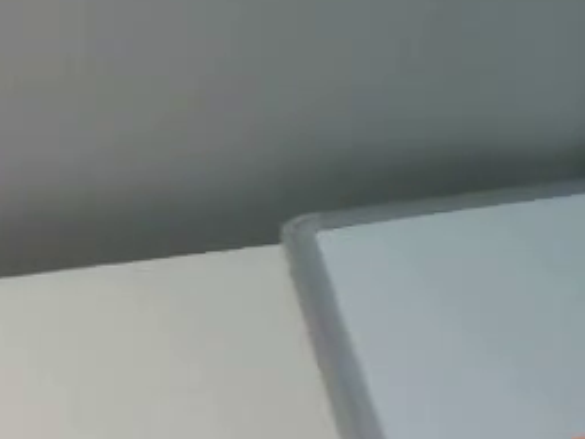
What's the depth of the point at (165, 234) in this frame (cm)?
around 86.7 cm
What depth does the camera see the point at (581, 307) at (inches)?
around 28.6 in
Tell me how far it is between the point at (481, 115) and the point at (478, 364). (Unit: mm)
around 206 mm
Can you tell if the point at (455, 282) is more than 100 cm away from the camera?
no
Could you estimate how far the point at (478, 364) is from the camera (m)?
around 0.692 m
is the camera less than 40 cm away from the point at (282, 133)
no
